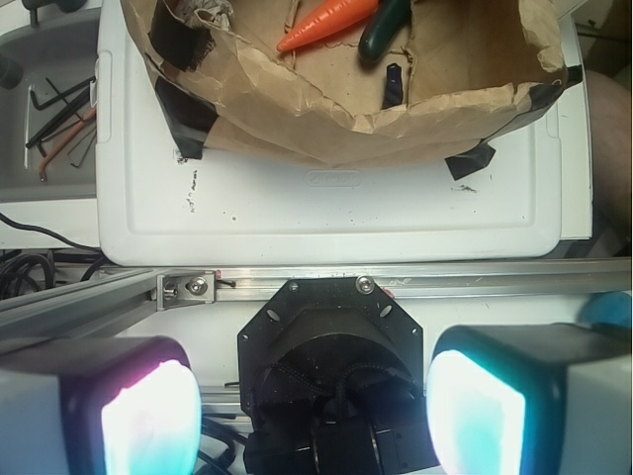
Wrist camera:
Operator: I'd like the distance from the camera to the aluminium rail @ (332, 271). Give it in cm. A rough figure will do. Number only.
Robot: 29
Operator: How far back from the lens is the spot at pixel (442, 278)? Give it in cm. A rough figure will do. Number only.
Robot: 29
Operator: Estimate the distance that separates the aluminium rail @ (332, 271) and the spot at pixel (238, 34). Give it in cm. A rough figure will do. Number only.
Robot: 22
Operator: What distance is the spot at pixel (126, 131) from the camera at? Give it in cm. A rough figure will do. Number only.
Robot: 28
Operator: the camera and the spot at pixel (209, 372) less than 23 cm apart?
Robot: nope
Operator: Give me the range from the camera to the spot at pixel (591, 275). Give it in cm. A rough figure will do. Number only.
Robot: 29
